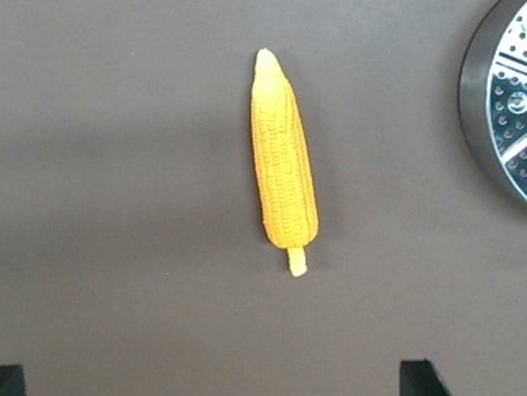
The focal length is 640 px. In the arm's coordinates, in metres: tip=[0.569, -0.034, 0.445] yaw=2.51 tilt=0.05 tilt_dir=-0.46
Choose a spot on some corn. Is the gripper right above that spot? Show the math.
Corn: at (279, 150)
Where the gripper would land: (260, 152)
Error right in the image ≈ 0.017 m
Error up in the image ≈ 0.002 m
Image right, in the arm's axes = (cos(yaw), sin(yaw)) = (cos(2.51), sin(2.51)) = (-0.807, 0.590)
Image up, in the arm's axes = (-sin(yaw), cos(yaw)) = (-0.590, -0.807)
Move = error right * image right + error up * image up = 0.017 * (-0.807, 0.590) + 0.002 * (-0.590, -0.807) = (-0.015, 0.008) m
Goal = tip + move = (0.569, -0.034) + (-0.015, 0.008) = (0.554, -0.026) m
Length of the move = sqrt((-0.015)^2 + 0.008^2) = 0.017 m
Lined up (within 0.02 m)? 0.017 < 0.02, so yes
